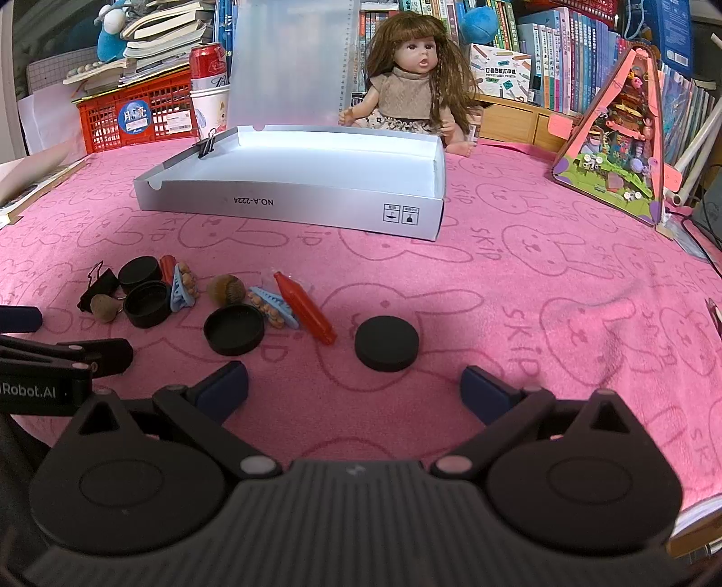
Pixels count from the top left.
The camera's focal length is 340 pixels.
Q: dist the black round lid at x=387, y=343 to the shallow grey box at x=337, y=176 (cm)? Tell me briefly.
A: Around 24 centimeters, point to point.
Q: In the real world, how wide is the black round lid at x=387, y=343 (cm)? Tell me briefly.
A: About 3 centimeters, judging by the image.
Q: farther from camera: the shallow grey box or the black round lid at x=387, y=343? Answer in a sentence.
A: That's the shallow grey box.
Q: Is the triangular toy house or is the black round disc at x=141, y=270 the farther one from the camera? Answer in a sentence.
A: It's the triangular toy house.
